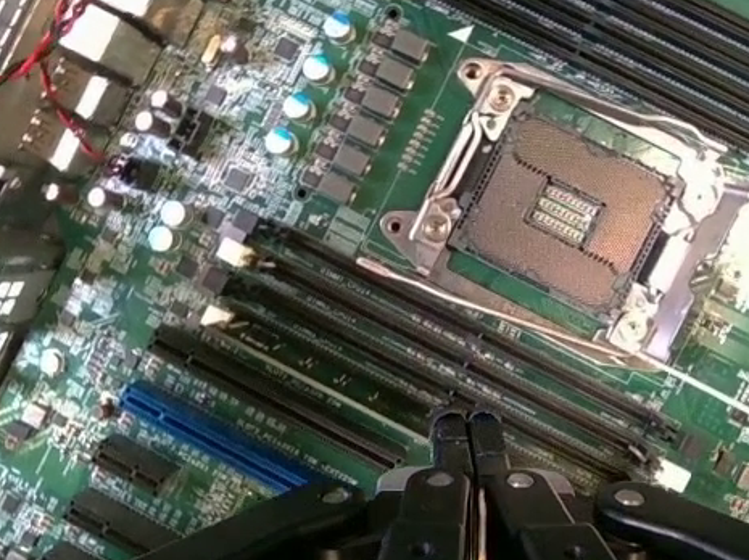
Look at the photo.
Width-wise, the empty CPU socket comes in at 2.3 inches.
The empty CPU socket has a depth from the camera of 8.0 inches.
